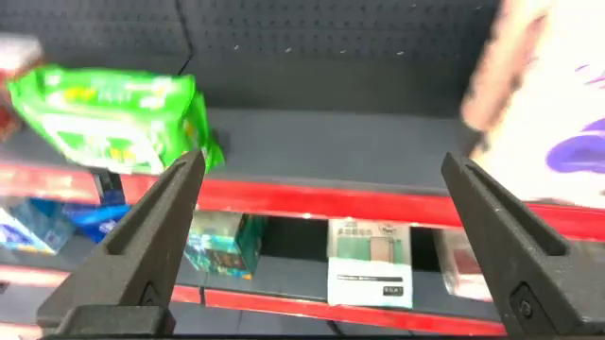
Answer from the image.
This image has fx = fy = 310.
the green pack maximum length ... 198 mm
the green pack aperture needed ... 112 mm
the green pack at column 120, row 118 → the teal box at column 225, row 232 length ... 302 mm
the red edge strip at column 404, row 320/the green pack closer to camera ... the green pack
